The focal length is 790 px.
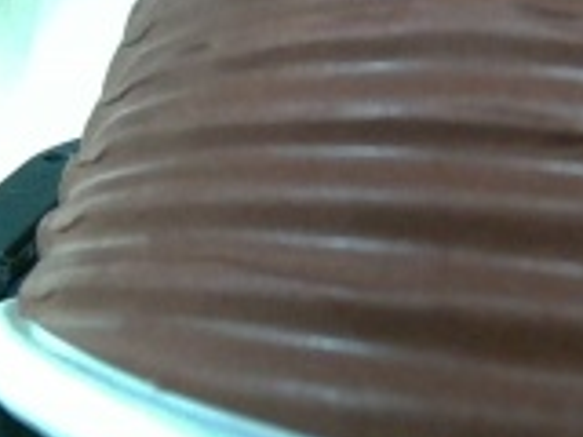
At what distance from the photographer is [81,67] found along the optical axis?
6.62 inches

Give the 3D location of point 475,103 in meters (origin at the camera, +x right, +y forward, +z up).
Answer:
(0.012, 0.052, 0.008)

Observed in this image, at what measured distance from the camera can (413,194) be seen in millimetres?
53

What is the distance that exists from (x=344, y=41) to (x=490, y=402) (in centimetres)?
2.7

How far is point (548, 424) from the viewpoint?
4.8 centimetres

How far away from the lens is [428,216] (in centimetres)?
5.2

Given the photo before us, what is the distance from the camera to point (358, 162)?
5.5 centimetres

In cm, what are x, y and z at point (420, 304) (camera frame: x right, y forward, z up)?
(0.9, 5.2, -0.6)

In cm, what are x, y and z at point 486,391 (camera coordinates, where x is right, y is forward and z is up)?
(1.2, 5.0, -1.1)

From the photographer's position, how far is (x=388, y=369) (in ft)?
0.173

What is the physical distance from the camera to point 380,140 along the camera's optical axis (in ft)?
0.180

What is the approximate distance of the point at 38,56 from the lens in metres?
0.169

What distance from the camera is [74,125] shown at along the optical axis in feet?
0.548
